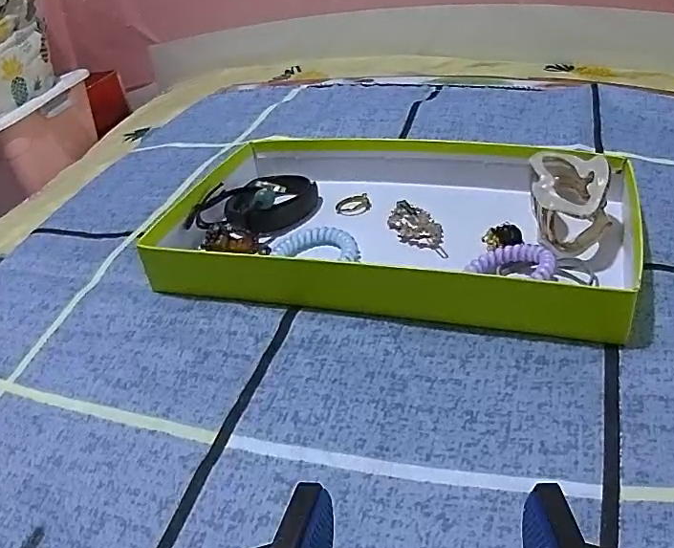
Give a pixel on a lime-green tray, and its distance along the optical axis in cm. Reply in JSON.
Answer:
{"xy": [388, 290], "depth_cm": 28.4}

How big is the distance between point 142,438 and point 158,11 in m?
1.79

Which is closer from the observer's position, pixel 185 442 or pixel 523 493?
pixel 523 493

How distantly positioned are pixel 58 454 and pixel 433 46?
146.4 centimetres

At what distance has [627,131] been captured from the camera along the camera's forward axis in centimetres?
44.7

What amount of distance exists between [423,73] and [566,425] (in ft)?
4.45

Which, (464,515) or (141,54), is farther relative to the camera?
(141,54)

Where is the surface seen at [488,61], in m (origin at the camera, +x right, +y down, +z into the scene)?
(0.378, -0.569, 1.450)

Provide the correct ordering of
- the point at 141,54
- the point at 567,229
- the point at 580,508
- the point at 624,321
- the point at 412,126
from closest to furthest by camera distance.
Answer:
the point at 580,508 < the point at 624,321 < the point at 567,229 < the point at 412,126 < the point at 141,54

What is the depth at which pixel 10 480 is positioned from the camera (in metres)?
0.24

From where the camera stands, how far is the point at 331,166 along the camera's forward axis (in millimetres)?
431

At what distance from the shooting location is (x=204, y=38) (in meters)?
1.71

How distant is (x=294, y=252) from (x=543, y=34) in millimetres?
1285

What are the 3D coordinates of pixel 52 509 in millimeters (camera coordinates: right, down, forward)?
(-132, 99, 227)

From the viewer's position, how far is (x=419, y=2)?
1.43m

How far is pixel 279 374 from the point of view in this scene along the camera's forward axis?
27.4cm

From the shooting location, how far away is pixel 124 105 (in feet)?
5.83

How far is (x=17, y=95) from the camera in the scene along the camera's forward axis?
1314 millimetres
